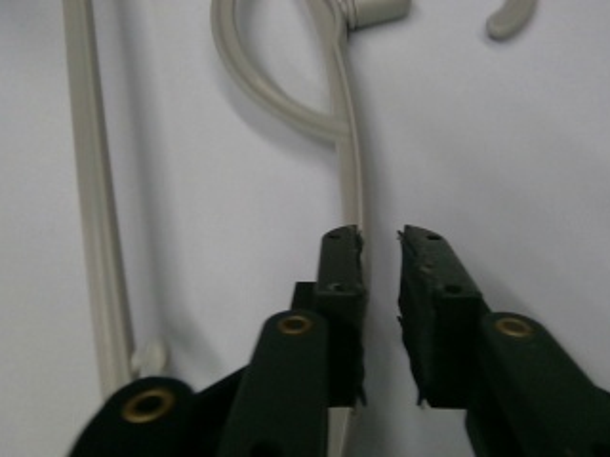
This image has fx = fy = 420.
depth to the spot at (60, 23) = 0.21m
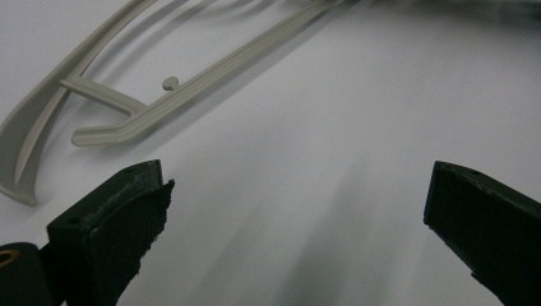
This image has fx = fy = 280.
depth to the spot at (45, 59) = 0.20m
